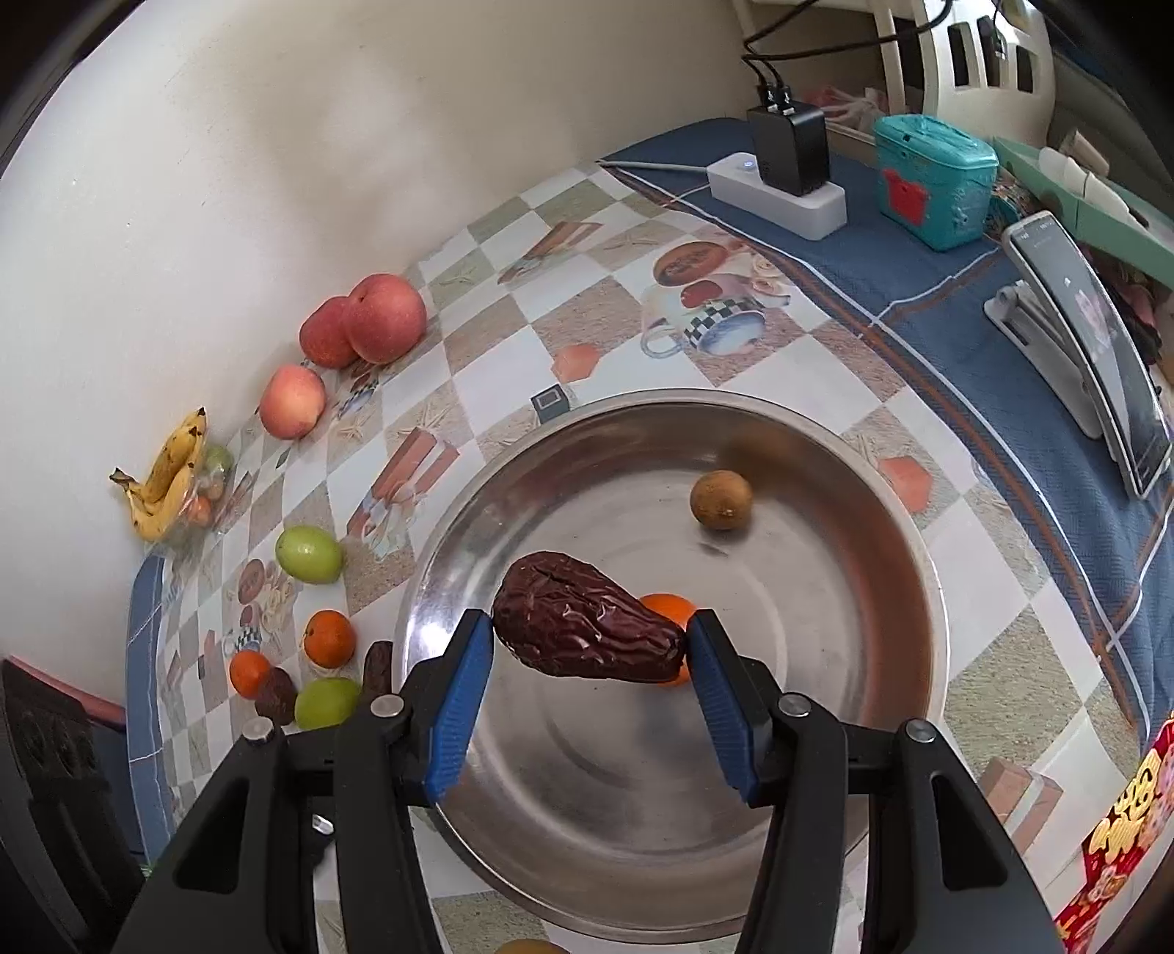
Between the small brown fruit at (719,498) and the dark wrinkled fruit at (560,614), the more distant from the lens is the small brown fruit.
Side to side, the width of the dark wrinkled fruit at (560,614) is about 3 centimeters.
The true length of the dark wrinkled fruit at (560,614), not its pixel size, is 5 centimeters.
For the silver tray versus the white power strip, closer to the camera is the silver tray.
